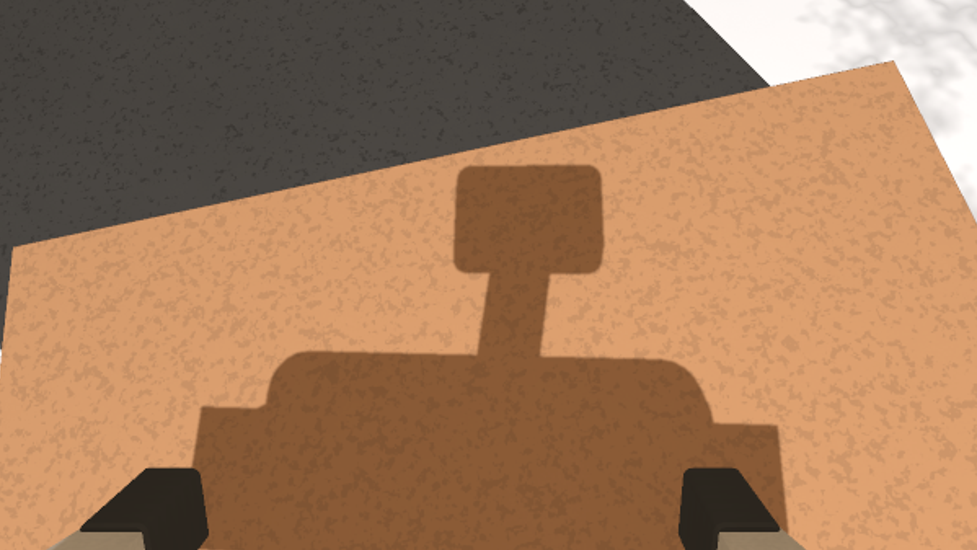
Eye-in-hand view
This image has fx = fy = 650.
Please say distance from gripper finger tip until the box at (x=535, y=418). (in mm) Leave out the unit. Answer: 51
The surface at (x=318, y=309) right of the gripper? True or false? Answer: false
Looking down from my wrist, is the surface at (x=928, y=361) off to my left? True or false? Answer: false
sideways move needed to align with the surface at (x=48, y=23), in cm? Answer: left 19.1
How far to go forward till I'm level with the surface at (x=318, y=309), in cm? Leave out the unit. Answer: 7.1
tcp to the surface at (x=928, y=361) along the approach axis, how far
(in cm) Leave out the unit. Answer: 4.7
